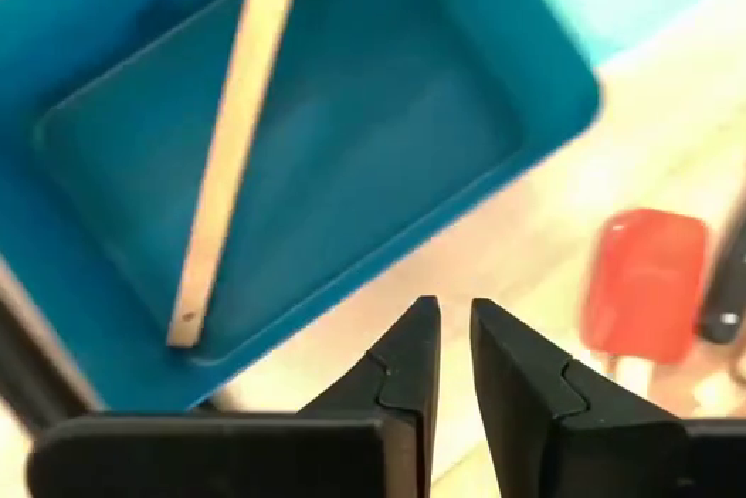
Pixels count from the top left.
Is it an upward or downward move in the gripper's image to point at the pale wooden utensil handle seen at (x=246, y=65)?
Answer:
Up
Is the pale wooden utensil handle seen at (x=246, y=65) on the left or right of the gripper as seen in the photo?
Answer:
Left
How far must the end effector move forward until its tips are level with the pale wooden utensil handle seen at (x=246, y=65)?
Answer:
Roughly 12.5 cm
